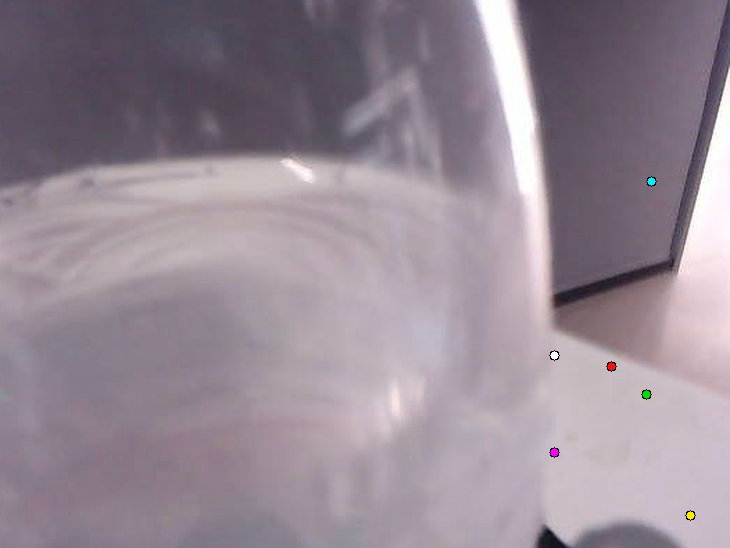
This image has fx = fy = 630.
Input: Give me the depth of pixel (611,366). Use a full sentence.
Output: The z-distance from the camera to pixel (611,366) is 33.4 cm.
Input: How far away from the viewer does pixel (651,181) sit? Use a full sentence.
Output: Pixel (651,181) lies at roughly 192.1 cm from the camera.
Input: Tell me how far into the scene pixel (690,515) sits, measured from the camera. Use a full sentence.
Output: The distance between the lens and pixel (690,515) is 24.3 cm.
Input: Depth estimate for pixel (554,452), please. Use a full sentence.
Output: As far as I can tell, pixel (554,452) is 27.4 cm from the camera.
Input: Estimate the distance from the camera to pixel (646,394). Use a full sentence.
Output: The distance from the camera to pixel (646,394) comes out to 31.3 cm.
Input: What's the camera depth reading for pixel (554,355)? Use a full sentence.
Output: The estimated depth of pixel (554,355) from the camera is 34.4 cm.
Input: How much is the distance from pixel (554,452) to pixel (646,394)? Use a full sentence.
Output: From pixel (554,452) to pixel (646,394) it is 7.0 cm.
